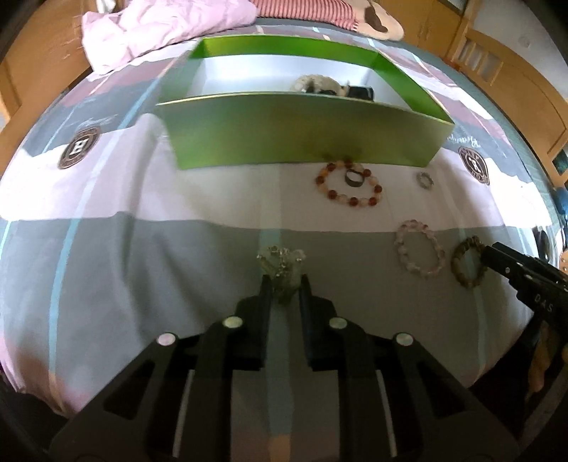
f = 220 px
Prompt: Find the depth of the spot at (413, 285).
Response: 0.149 metres

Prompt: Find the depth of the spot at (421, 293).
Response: 0.147 metres

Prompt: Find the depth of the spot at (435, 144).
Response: 0.180 metres

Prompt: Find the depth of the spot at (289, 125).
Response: 0.153 metres

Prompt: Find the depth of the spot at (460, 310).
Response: 0.141 metres

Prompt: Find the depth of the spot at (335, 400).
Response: 0.105 metres

